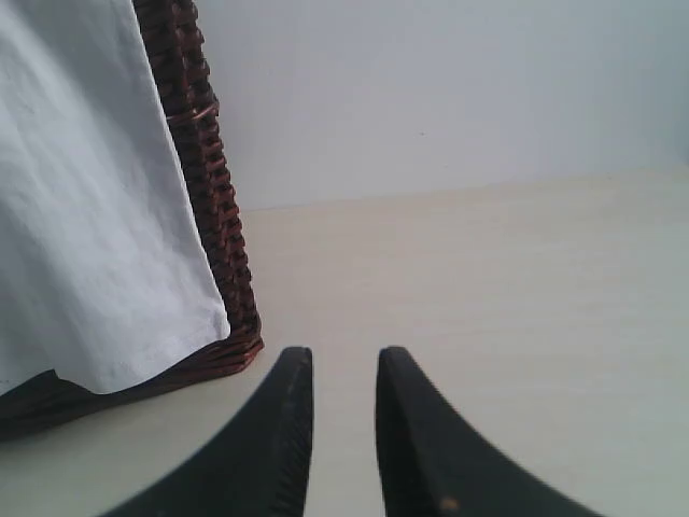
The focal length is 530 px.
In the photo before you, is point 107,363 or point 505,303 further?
point 505,303

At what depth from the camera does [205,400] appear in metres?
0.394

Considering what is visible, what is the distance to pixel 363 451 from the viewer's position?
34.2 cm

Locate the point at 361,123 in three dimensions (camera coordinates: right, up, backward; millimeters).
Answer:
(22, 139, -642)

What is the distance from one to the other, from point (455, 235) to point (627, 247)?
0.545ft

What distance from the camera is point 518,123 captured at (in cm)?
64.4

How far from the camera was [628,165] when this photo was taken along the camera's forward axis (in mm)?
669

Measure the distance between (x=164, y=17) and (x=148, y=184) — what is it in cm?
10.5

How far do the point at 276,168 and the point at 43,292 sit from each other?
1.282 feet

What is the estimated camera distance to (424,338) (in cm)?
43.3

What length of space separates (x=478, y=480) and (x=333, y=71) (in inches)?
23.11

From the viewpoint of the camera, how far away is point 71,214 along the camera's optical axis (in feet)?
0.972

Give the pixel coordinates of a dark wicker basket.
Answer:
[221, 248]

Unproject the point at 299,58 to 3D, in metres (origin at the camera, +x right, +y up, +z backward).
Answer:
(-0.049, 0.203, -0.603)

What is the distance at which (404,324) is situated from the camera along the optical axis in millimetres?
452

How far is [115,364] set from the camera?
1.047ft

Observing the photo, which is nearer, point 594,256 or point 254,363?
point 254,363

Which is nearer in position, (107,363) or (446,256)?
(107,363)
